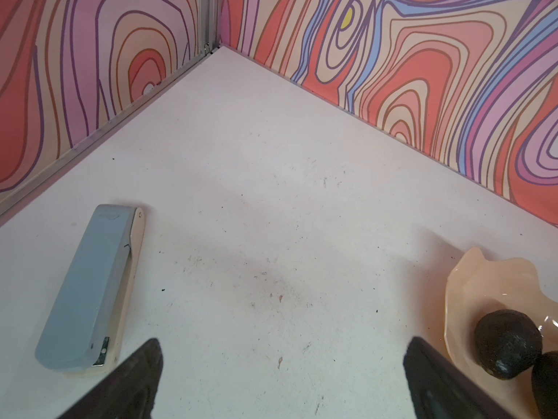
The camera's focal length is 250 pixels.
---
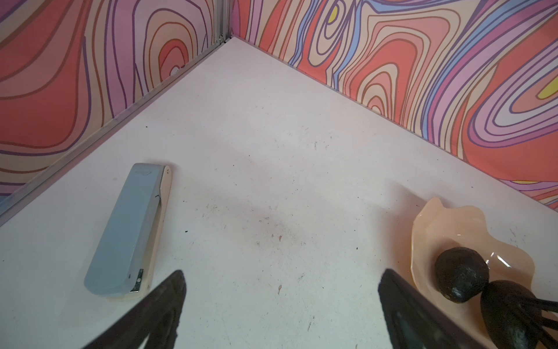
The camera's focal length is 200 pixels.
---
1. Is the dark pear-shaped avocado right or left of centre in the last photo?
right
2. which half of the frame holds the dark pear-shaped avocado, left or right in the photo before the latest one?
right
